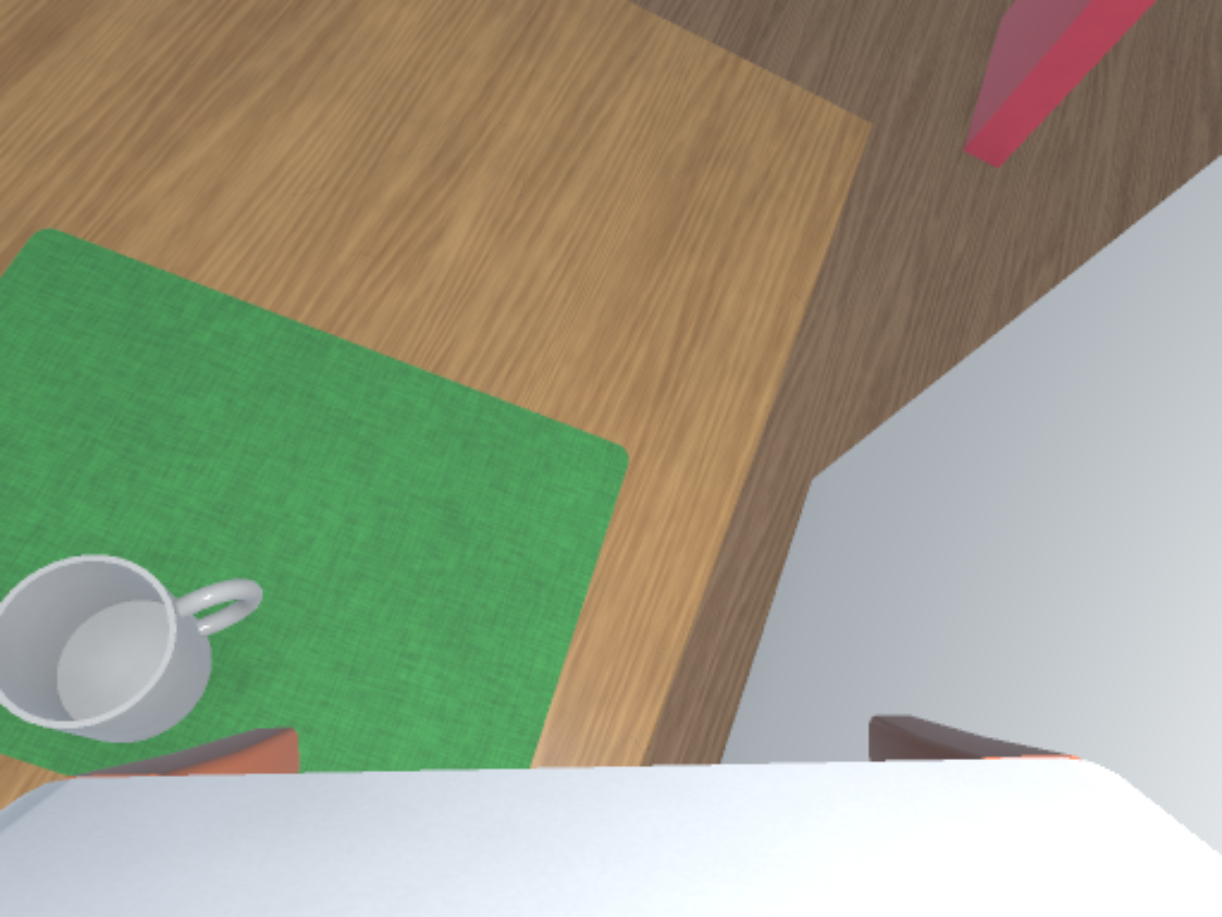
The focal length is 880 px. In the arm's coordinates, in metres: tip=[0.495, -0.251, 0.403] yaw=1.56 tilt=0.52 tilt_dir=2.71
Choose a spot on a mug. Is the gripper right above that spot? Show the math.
Mug: at (110, 648)
Spot straight below the gripper: (452, 791)
Error right in the picture ≈ -0.185 m
Error up in the picture ≈ 0.076 m
Picture right, in the arm's axes = (cos(yaw), sin(yaw)) = (cos(1.56), sin(1.56)) = (0.011, 1.000)
Picture up, in the arm's axes = (-sin(yaw), cos(yaw)) = (-1.000, 0.011)
Move = error right * picture right + error up * picture up = -0.185 * (0.011, 1.000) + 0.076 * (-1.000, 0.011) = (-0.078, -0.184) m
New position = tip + move = (0.495, -0.251) + (-0.078, -0.184) = (0.417, -0.435) m
Length of the move = sqrt((-0.078)^2 + (-0.184)^2) = 0.200 m
Lined up (within 0.02 m)? 0.200 >= 0.02, so no
